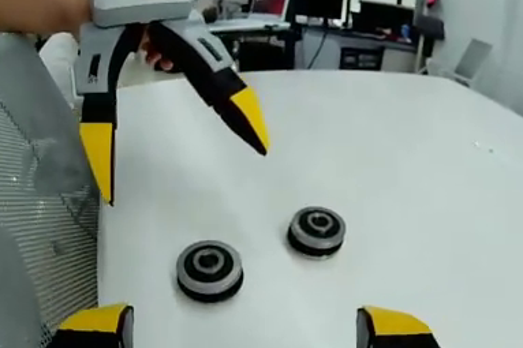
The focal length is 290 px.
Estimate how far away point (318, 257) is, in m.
0.202
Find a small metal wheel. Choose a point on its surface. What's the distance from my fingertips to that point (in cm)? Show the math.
Where the fingertips would meet: at (254, 299), depth: about 12.5 cm
Small metal wheel: at (208, 265), depth: about 17.3 cm
Forward = object depth - fingertip depth = 17.3 - 12.5 = 4.8 cm
Right of the fingertips: about -2.8 cm
Down from the fingertips: about 0.0 cm
Straight-line distance = sqrt(forward^2 + right^2 + down^2) = sqrt(4.8^2 + (-2.8)^2 + 0.0^2) = 5.6 cm
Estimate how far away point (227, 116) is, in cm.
20.9
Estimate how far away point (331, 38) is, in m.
1.803
